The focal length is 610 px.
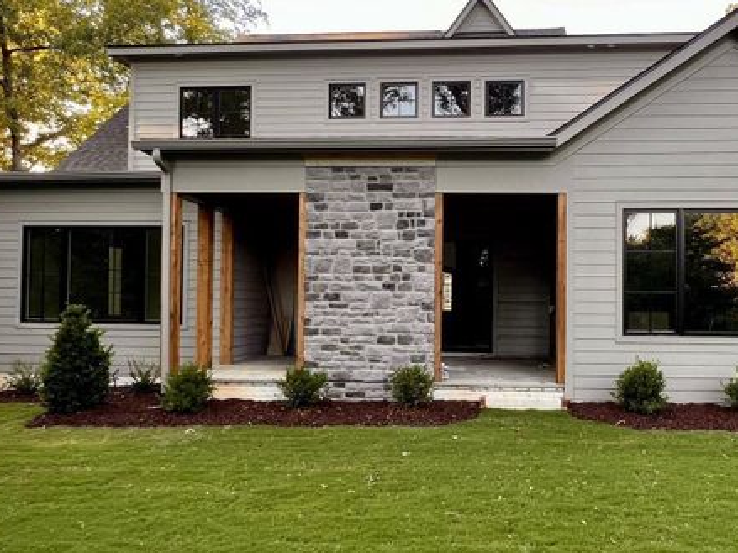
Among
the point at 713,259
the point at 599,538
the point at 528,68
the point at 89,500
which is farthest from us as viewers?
the point at 528,68

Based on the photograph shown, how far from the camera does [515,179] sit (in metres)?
8.48

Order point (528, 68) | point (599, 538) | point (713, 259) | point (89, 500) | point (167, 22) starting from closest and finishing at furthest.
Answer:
point (599, 538)
point (89, 500)
point (713, 259)
point (528, 68)
point (167, 22)

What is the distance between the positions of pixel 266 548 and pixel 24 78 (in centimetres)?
1812

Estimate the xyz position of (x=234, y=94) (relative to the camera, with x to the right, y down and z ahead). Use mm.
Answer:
(-2433, -3437, 12099)

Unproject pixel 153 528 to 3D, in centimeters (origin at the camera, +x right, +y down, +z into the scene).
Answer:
(-146, 177, 450)

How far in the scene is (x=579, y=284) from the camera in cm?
814

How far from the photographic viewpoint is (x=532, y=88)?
35.5 feet

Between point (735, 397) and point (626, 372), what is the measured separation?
1433 mm

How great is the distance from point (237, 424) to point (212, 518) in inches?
133

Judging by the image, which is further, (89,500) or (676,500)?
(89,500)

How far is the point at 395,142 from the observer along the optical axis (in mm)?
8639

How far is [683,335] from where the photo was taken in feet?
25.5

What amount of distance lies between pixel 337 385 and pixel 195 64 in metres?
7.05

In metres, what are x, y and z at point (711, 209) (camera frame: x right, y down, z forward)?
(4.78, -0.94, 7.79)

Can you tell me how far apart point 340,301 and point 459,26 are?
6.11 m

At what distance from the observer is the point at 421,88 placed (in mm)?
11278

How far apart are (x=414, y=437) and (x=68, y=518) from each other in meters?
3.36

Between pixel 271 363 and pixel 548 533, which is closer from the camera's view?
pixel 548 533

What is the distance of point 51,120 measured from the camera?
19787 millimetres

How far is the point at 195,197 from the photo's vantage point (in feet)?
34.3

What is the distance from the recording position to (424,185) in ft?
29.1

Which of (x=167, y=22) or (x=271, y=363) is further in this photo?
(x=167, y=22)
